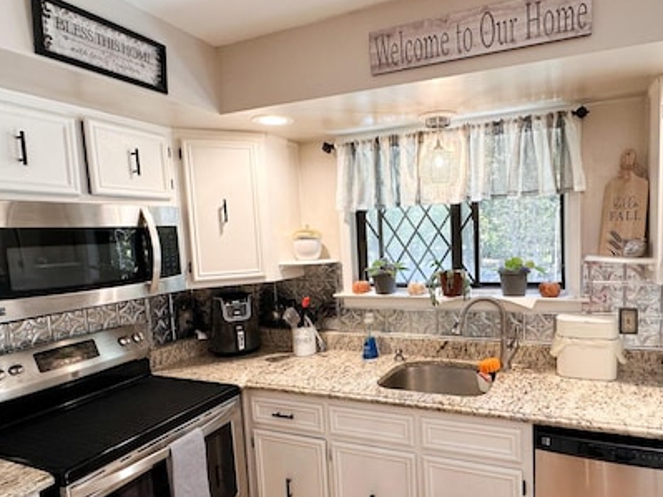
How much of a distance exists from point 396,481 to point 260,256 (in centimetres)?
135

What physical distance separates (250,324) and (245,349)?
147mm

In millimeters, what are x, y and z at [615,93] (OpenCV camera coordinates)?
(1279, -695, 1817)

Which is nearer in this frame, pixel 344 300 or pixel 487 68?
pixel 487 68

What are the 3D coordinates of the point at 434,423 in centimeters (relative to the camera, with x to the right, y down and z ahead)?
(43, 72, 173)

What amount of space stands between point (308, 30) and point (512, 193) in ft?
3.89

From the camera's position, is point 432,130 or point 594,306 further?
point 432,130

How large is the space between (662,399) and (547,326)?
0.61 metres

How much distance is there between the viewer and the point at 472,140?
2199 millimetres

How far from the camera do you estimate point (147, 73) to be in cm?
187

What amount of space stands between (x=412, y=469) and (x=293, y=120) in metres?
1.72

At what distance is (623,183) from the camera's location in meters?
1.83

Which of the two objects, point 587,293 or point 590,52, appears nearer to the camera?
point 590,52

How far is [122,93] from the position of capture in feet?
6.16

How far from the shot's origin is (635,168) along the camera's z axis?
5.95 feet

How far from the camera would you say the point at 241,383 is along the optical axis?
2.19 metres

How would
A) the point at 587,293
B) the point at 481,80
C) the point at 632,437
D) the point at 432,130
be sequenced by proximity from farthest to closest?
1. the point at 432,130
2. the point at 587,293
3. the point at 481,80
4. the point at 632,437

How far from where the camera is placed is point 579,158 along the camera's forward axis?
1926 millimetres

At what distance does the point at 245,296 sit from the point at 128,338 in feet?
2.01

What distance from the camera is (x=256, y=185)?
2.52 metres

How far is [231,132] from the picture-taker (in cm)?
249

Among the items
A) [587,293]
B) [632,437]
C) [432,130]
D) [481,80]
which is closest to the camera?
[632,437]

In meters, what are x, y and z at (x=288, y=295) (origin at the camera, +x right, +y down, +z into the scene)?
(-0.24, 0.30, 2.85)
